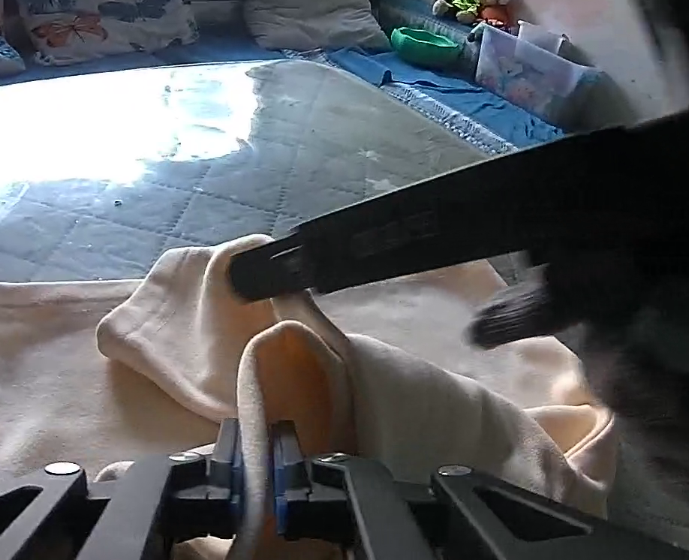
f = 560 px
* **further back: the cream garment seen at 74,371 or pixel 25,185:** Pixel 25,185.
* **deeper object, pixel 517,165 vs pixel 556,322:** Pixel 556,322.
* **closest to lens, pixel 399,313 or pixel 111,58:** Pixel 399,313.
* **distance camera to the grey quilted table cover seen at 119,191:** 12.9 inches.
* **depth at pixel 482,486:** 3.7 inches.
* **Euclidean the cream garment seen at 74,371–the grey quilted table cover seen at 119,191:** 6.2 inches.
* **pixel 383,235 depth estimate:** 5.0 inches.
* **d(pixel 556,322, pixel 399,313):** 5.7 inches.
